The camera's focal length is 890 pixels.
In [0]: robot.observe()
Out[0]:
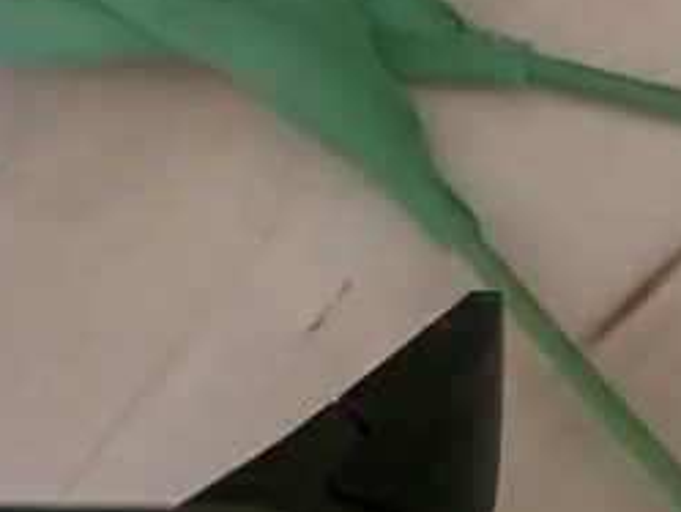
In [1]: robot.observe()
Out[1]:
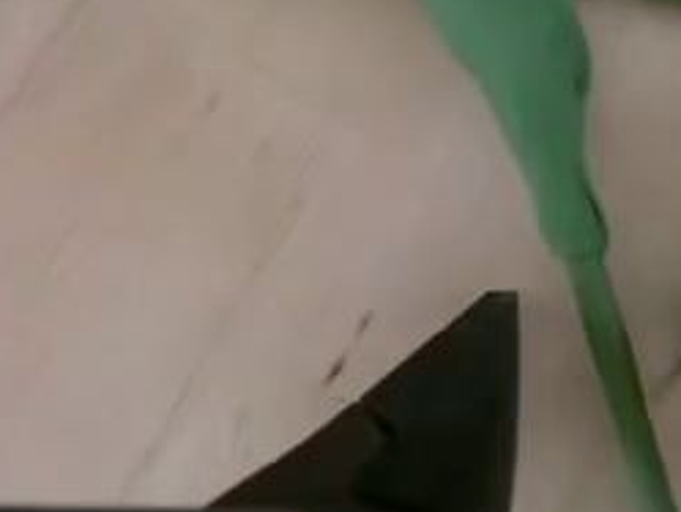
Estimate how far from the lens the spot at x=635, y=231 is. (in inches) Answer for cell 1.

roughly 4 in

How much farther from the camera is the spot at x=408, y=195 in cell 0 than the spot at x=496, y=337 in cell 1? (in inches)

2 in

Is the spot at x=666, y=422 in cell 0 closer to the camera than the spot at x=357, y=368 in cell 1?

nope

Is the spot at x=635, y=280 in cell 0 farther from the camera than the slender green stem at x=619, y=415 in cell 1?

yep

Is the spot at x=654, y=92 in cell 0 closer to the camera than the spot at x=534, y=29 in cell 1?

nope

